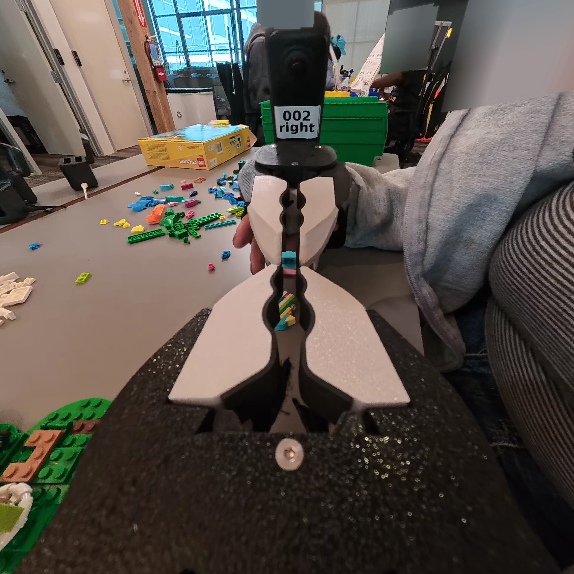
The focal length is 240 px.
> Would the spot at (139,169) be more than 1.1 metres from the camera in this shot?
No
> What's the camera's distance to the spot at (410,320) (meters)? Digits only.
0.221
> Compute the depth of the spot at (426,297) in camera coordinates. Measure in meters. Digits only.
0.230
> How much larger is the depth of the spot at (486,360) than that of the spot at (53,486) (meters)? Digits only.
0.127
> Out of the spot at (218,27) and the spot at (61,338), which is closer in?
spot at (61,338)
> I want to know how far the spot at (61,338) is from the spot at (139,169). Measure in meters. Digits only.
0.560
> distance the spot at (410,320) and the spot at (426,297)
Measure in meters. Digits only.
0.030
